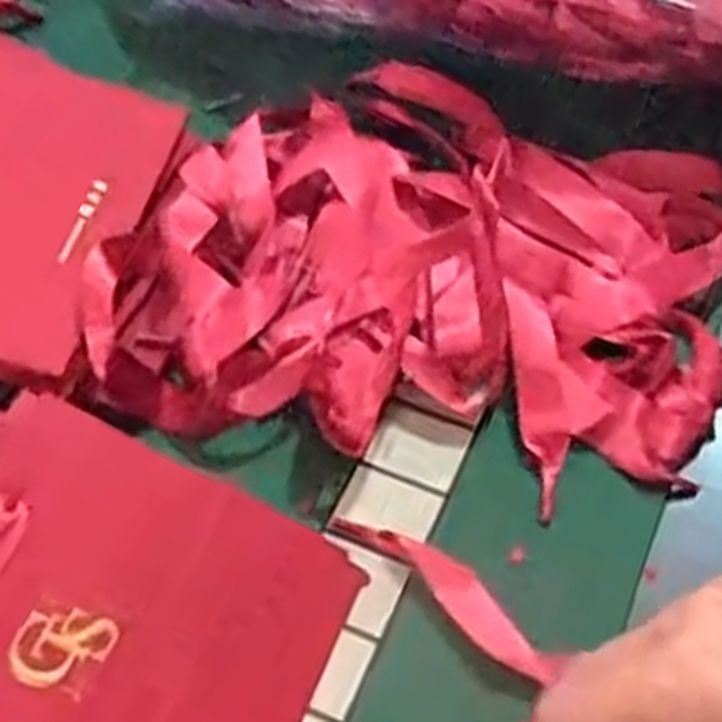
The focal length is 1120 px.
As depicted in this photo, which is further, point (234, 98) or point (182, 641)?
point (234, 98)

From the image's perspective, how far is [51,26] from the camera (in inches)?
25.07

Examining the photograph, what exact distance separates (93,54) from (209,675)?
36.9 centimetres

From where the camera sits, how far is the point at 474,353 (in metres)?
0.48

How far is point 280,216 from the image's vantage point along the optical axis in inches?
20.77

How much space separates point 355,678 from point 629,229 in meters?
0.22

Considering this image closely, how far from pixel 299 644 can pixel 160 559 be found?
6.0 centimetres

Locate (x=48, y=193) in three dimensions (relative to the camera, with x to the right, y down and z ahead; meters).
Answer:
(-0.136, -0.076, 0.514)

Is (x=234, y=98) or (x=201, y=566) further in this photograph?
(x=234, y=98)

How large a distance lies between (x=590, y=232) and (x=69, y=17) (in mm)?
329

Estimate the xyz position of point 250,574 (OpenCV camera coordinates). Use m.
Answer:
(-0.038, 0.076, 0.444)

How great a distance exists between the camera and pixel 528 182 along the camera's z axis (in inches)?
20.30

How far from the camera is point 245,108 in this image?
0.59 meters

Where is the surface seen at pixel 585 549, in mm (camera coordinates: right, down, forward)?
(91, 74, 460)

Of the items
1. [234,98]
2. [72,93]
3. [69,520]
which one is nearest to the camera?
[69,520]

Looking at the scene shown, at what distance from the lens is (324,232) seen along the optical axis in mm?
515

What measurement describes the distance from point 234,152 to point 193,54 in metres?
0.09

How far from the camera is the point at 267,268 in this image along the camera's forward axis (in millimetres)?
511

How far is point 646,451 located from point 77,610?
0.22m

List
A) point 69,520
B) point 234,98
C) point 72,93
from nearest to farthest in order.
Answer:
point 69,520 < point 72,93 < point 234,98

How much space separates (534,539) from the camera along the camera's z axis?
46.6cm

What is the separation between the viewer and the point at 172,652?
1.409 feet

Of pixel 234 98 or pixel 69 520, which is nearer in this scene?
pixel 69 520
